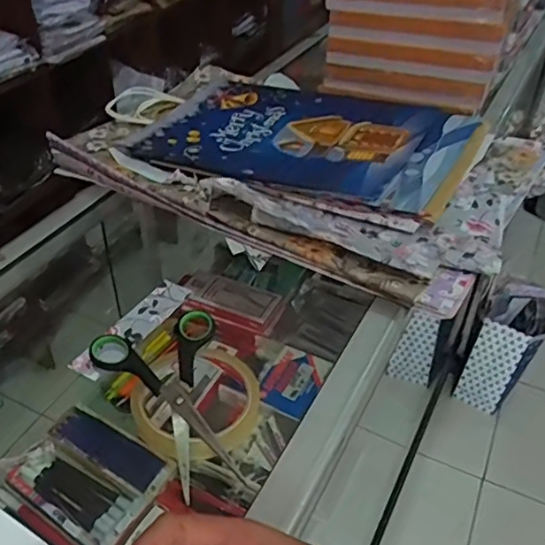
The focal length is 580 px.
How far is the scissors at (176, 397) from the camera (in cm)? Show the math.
Opposite edges: (89, 352), (257, 489)
Physical span parallel to the image plane ≈ 15.7 cm
Apparent span = sqrt((257 - 89)^2 + (489 - 352)^2) = 217 px
Distance from the camera = focal length * physical span / apparent span = 580 * 15.7 / 217 = 42.0 cm
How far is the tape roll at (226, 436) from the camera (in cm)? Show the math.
Opposite edges: (130, 404), (260, 404)
Physical span parallel to the image plane ≈ 9.6 cm
Apparent span = 260 - 130 = 130 px
Distance from the camera = focal length * physical span / apparent span = 580 * 9.6 / 130 = 42.8 cm
